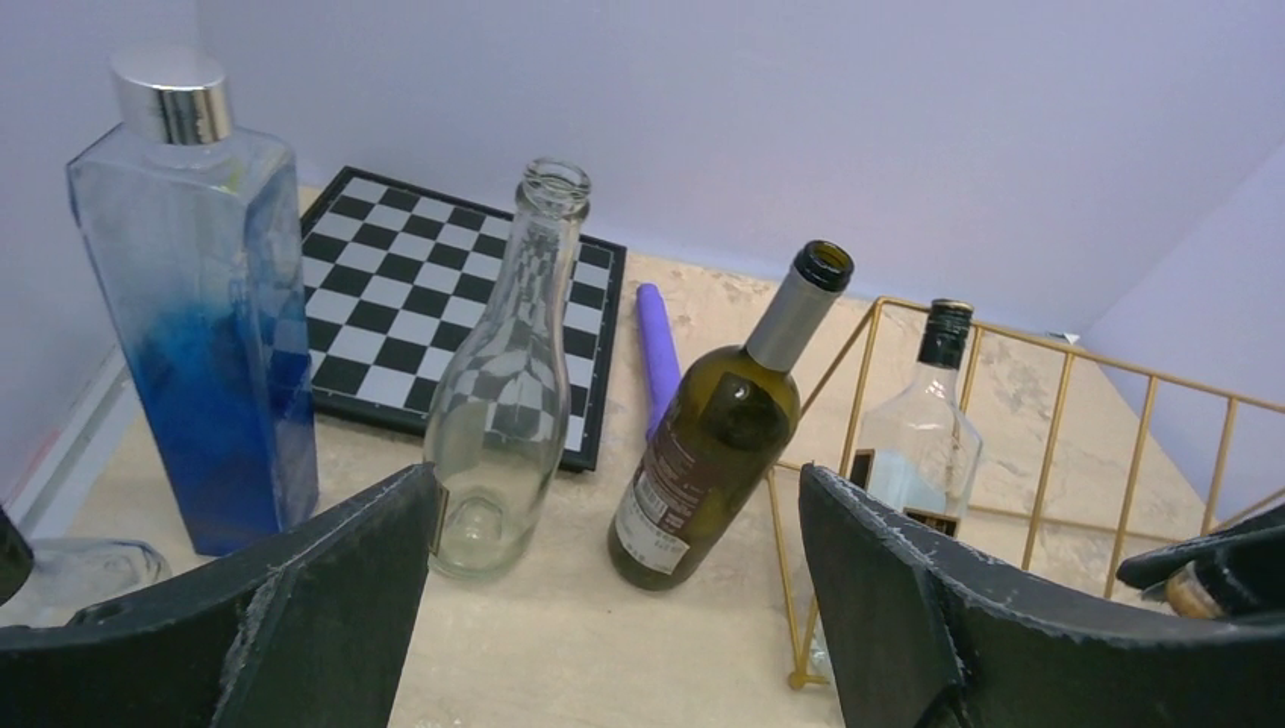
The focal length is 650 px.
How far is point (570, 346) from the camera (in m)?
0.607
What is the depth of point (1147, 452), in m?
0.823
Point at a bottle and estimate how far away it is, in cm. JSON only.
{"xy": [729, 423], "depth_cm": 36.0}
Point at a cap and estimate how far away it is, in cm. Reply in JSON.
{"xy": [171, 82], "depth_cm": 22.0}
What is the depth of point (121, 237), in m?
0.241
